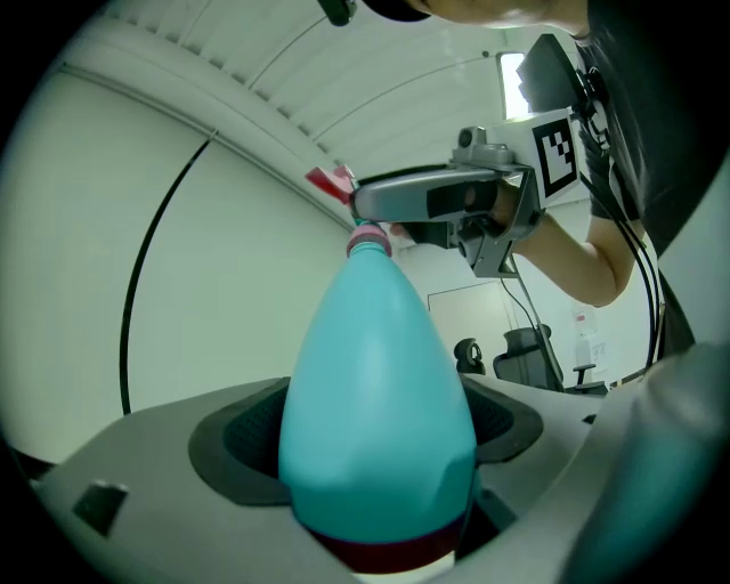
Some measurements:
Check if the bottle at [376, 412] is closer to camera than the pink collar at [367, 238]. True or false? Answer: true
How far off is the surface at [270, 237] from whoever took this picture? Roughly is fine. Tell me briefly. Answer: Maybe 114 cm.
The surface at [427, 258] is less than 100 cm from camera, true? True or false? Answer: false
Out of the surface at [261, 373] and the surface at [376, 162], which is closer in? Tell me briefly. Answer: The surface at [261, 373], it seems.
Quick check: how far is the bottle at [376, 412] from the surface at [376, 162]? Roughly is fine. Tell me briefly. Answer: Somewhere around 207 cm.
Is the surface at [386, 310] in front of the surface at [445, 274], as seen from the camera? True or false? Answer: true
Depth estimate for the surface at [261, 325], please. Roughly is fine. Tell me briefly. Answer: The surface at [261, 325] sits about 98 cm away.
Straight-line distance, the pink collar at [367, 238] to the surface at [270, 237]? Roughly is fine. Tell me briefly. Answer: It comes to 130 cm.
